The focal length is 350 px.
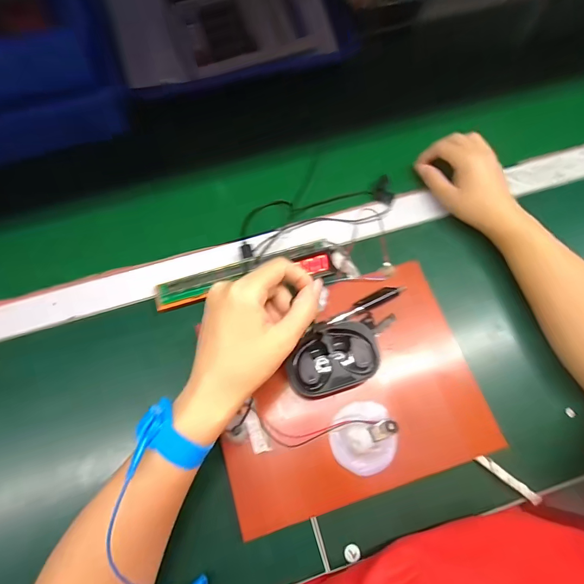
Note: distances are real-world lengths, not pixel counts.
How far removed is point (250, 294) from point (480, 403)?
250 millimetres

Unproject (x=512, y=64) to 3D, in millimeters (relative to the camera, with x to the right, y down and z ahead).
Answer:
(735, -759, 1177)

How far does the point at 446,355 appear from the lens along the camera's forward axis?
353 mm

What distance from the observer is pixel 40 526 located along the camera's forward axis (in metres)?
0.316

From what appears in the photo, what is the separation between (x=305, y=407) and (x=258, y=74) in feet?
1.480

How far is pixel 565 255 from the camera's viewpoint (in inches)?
14.11

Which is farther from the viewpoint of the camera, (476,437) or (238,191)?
(238,191)

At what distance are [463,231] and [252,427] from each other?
32.0 cm

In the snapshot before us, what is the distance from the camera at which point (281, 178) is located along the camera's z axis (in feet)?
1.817

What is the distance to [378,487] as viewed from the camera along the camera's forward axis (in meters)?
0.325

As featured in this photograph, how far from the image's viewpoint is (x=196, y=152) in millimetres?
523

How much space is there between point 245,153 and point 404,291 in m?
0.329

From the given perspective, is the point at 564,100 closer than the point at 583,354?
No

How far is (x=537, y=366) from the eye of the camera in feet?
1.188

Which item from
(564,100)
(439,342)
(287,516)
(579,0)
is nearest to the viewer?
(287,516)

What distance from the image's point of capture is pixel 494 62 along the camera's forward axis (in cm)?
115.1

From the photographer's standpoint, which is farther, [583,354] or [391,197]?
[391,197]

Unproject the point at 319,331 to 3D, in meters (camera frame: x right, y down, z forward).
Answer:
(0.027, 0.038, 0.338)

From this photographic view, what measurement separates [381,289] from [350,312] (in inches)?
1.83

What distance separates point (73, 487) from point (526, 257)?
19.81 inches

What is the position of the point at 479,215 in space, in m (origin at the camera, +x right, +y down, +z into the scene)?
(0.210, -0.086, 0.394)

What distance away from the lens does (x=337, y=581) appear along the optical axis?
275 mm

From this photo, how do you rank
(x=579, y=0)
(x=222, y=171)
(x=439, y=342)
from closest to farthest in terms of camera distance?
(x=439, y=342) < (x=222, y=171) < (x=579, y=0)
